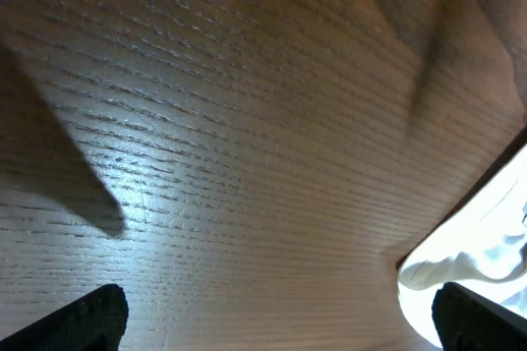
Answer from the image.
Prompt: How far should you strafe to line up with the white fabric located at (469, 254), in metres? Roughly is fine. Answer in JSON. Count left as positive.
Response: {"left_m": -0.10}

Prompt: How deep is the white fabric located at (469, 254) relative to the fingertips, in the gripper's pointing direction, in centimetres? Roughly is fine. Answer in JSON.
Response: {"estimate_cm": 7}

